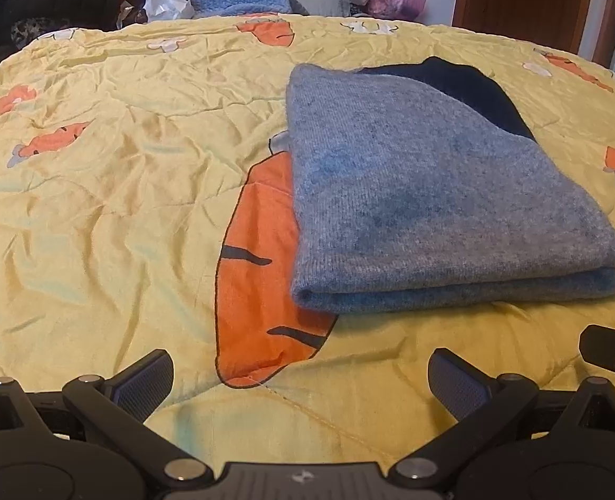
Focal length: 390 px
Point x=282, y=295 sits 201mm from the camera.
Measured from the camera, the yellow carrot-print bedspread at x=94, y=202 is 246mm away.
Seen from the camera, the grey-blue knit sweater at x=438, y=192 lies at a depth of 220mm.
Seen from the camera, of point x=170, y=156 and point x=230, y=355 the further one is point x=170, y=156.
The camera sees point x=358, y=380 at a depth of 168mm.
